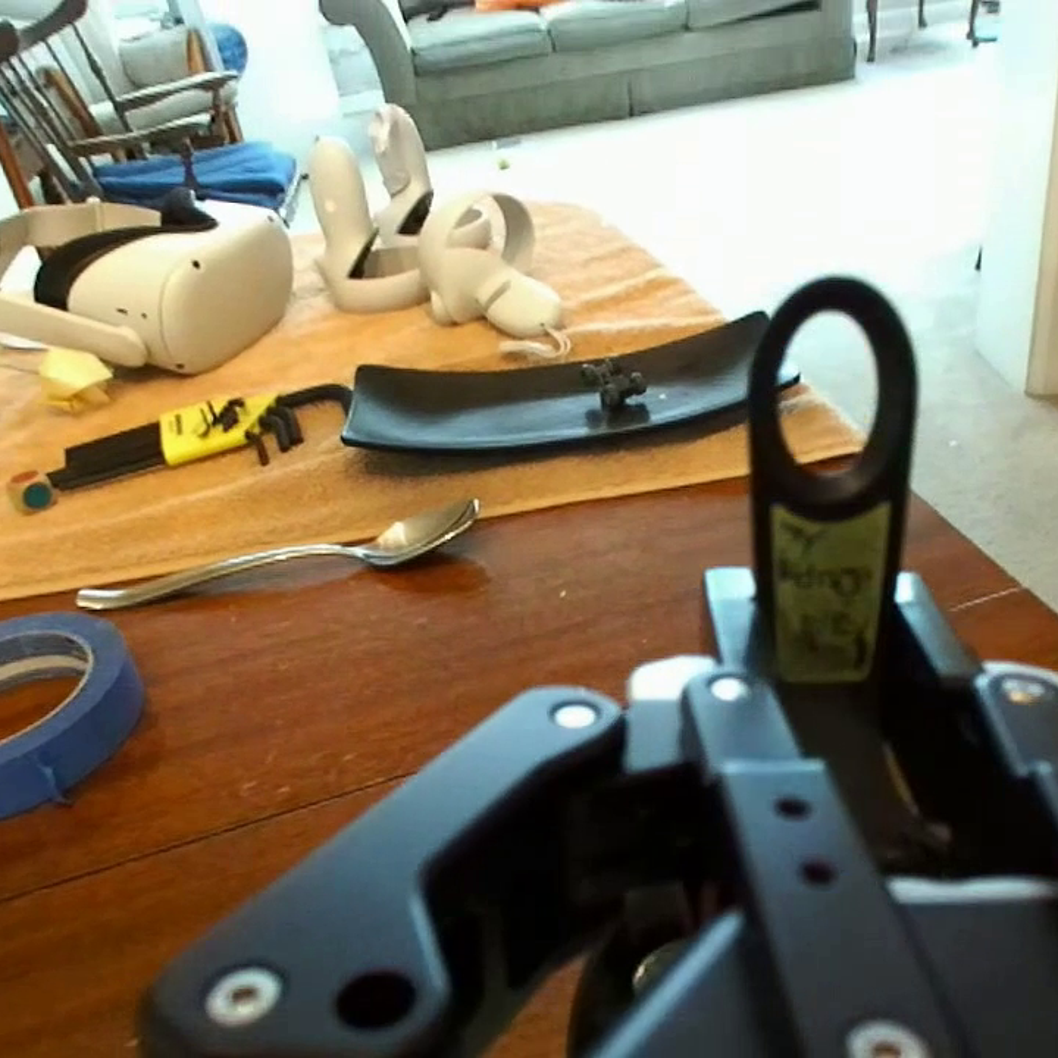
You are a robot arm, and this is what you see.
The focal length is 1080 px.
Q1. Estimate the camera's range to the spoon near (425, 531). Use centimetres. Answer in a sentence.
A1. From the lens, the spoon near (425, 531) is about 54.0 cm away.

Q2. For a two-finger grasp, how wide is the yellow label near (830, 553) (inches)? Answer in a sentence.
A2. The width across the yellow label near (830, 553) works out to 0.6 in.

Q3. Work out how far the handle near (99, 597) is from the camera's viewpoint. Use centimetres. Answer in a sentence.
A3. The camera is separated from the handle near (99, 597) by 54.0 cm.

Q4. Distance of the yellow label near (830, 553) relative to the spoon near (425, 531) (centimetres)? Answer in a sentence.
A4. The segment joining the spoon near (425, 531) and the yellow label near (830, 553) has a length of 41.0 cm.

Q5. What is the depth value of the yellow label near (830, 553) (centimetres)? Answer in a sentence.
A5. The camera sees the yellow label near (830, 553) at a depth of 15.0 cm.

